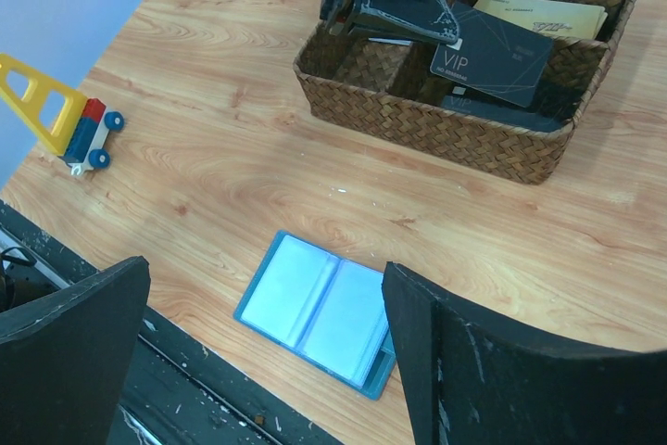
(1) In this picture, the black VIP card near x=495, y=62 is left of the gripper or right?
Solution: Right.
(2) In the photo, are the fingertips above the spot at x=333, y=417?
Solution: Yes.
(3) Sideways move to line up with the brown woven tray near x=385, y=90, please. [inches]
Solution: Right by 4.0 inches.
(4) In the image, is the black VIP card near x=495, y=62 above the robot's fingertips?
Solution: Yes.
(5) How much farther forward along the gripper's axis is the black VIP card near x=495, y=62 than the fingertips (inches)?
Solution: Approximately 8.1 inches.
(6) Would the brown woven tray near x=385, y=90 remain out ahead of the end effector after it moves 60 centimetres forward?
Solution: No.
